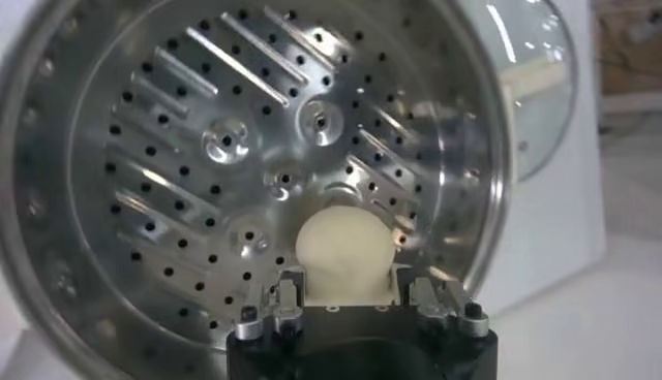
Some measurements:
Question: So how far away from us is the perforated tray @ (208, 166) in this picture?
Options: 17.1 centimetres | 35.3 centimetres | 24.6 centimetres
Answer: 24.6 centimetres

Question: So how far away from us is the point at (539, 290) in this picture?
Options: 13.2 centimetres | 27.0 centimetres | 55.4 centimetres | 6.4 centimetres
Answer: 55.4 centimetres

Question: So how far away from us is the point at (612, 40) in this picture?
Options: 515.3 centimetres | 98.8 centimetres | 297.1 centimetres | 171.3 centimetres
Answer: 171.3 centimetres

Question: So how far away from us is the point at (215, 160) in this picture?
Options: 24.7 centimetres | 37.5 centimetres
Answer: 24.7 centimetres

